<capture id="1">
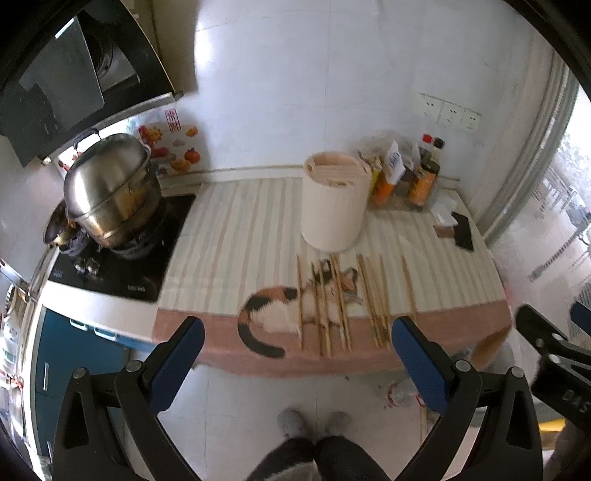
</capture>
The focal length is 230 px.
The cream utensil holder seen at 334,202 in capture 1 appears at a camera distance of 0.419 m.
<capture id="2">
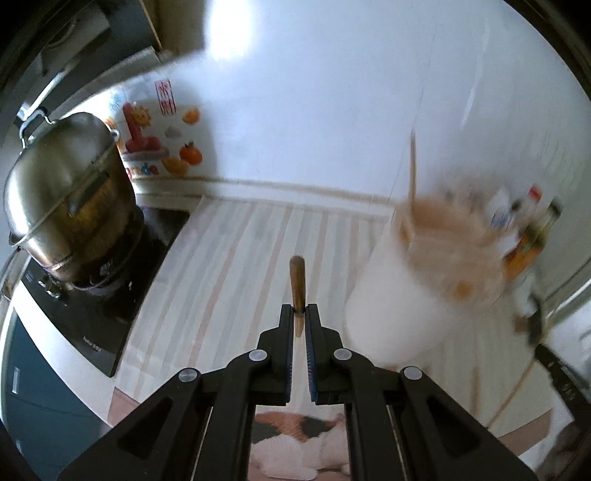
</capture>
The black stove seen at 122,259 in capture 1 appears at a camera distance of 0.535 m.
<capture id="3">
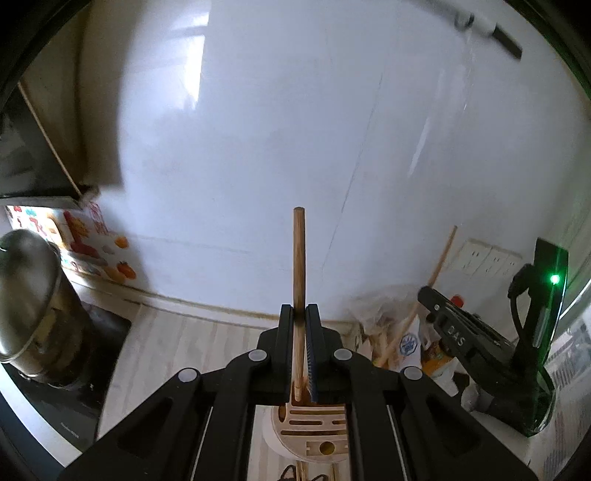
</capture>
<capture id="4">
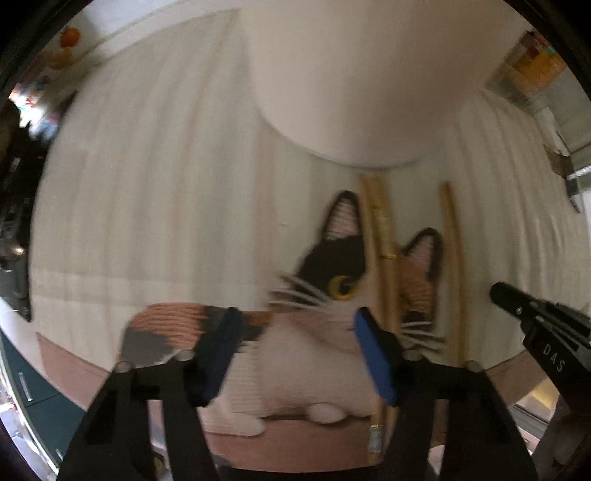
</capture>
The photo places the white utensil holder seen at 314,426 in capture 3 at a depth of 0.211 m.
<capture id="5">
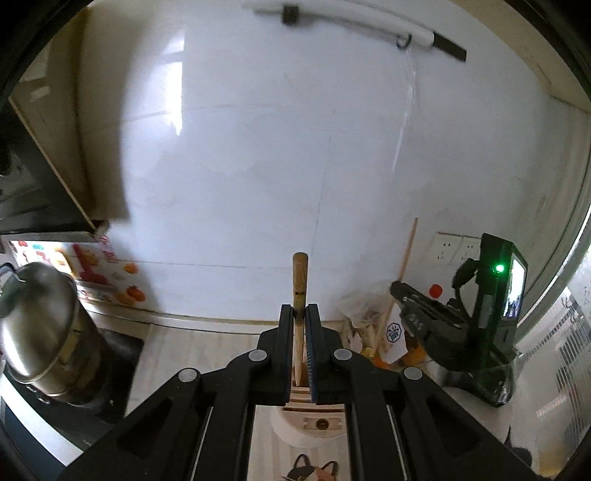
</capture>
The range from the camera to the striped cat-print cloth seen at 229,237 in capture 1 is 0.581 m.
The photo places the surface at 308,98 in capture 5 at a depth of 0.253 m.
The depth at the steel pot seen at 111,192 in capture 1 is 0.367 m.
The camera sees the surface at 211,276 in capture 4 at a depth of 0.145 m.
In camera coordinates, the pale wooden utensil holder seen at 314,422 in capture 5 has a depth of 0.244 m.
